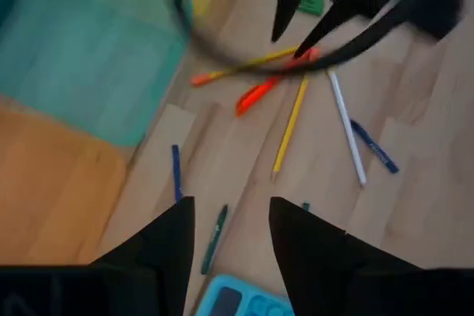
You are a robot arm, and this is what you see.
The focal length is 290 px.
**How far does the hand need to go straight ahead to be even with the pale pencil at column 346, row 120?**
0.277 m forward.

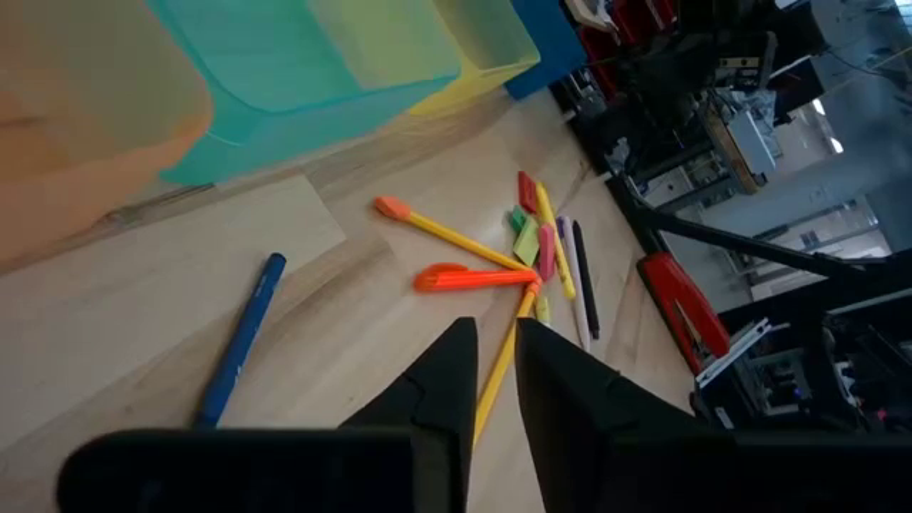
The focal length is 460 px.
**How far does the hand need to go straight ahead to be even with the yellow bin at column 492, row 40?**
0.416 m forward.

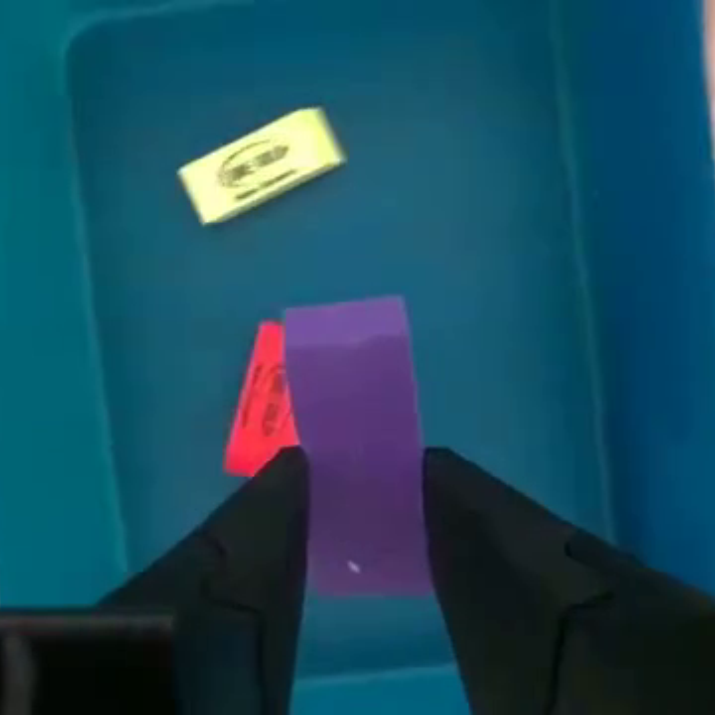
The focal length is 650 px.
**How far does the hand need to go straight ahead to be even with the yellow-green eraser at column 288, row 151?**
0.127 m forward.

